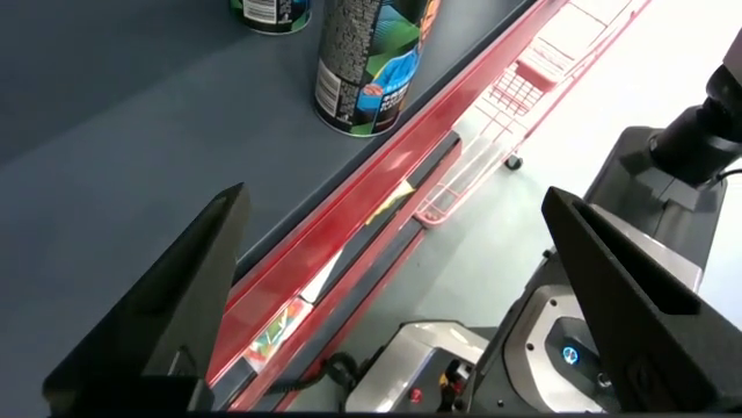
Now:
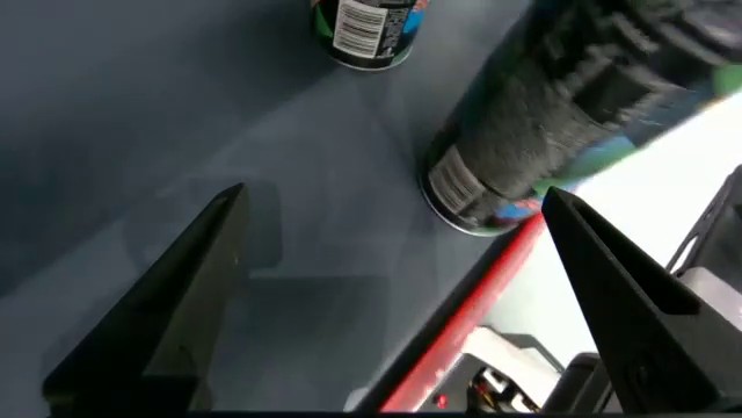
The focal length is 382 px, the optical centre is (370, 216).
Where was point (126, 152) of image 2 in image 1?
[89, 86]
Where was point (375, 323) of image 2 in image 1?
[274, 188]
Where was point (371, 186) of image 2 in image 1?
[275, 106]
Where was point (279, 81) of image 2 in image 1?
[207, 43]
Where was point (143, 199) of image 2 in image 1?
[101, 114]
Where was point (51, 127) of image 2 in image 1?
[32, 70]
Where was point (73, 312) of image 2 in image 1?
[48, 181]
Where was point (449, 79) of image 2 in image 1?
hidden
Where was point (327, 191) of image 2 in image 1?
[241, 109]
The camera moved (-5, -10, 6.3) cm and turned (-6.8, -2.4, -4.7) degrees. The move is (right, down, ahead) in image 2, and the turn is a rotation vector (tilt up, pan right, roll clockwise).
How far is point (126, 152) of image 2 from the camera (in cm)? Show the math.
Match in image 1: (89, 86)
Lens distortion: small
Without the rotation = (89, 86) rotated by (6.8, 2.4, 4.7) degrees = (113, 15)
Disparity in y = 15 − 152 = -137 px
Pixels from centre = 15 − 216 = -201 px
Depth = (focal length × move down − pixels from centre × move ahead) / disparity = (382 × (-10) − (-201) × 6.3) / (-137) = (-3820 − (-1266.3)) / (-137) = -2553.7 / (-137) = 18.6 cm
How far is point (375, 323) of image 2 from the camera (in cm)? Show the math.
Match in image 1: (274, 188)
Lens distortion: small
Without the rotation = (274, 188) rotated by (6.8, 2.4, 4.7) degrees = (294, 135)
Disparity in y = 135 − 323 = -188 px
Pixels from centre = 135 − 216 = -81 px
Depth = (focal length × move down − pixels from centre × move ahead) / disparity = (382 × (-10) − (-81) × 6.3) / (-188) = (-3820 − (-510.3)) / (-188) = -3309.7 / (-188) = 17.6 cm
